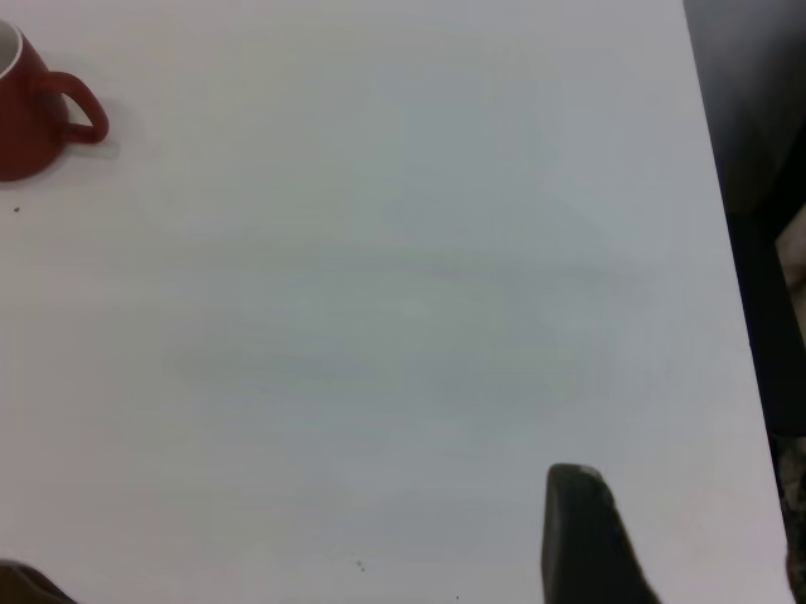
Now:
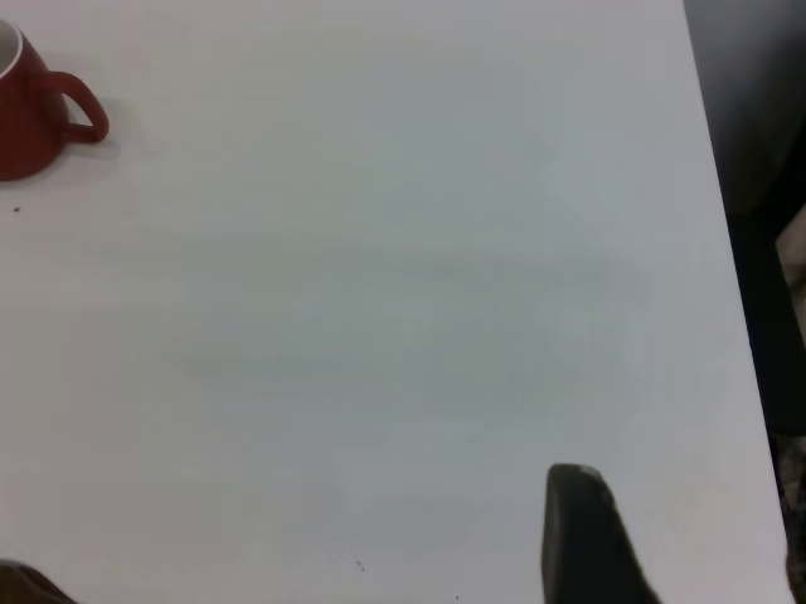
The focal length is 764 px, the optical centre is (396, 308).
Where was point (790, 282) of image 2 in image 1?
[790, 283]
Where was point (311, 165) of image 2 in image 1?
[311, 165]
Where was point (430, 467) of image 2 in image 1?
[430, 468]
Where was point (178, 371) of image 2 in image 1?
[178, 372]
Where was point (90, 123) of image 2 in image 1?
[89, 123]
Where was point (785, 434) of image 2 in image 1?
[784, 435]
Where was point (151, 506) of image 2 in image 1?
[151, 507]
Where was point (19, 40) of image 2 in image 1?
[19, 40]
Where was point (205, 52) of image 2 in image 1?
[205, 52]
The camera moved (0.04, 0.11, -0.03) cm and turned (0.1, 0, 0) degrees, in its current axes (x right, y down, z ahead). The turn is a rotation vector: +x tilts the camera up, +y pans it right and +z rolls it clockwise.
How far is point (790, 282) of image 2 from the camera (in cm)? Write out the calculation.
In image 1: (790, 283)
Lens distortion: small
Without the rotation = (790, 283) rotated by (-0.1, 0, 0) degrees = (790, 284)
Disparity in y = 284 - 282 = 2 px, too small to triangulate
Depth by eye ~ 89.3 cm
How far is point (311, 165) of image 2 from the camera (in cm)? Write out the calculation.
In image 1: (311, 165)
Lens distortion: small
Without the rotation = (311, 165) rotated by (-0.1, 0, 0) degrees = (311, 166)
Disparity in y = 166 - 165 = 1 px, too small to triangulate
Depth by eye ~ 57.8 cm
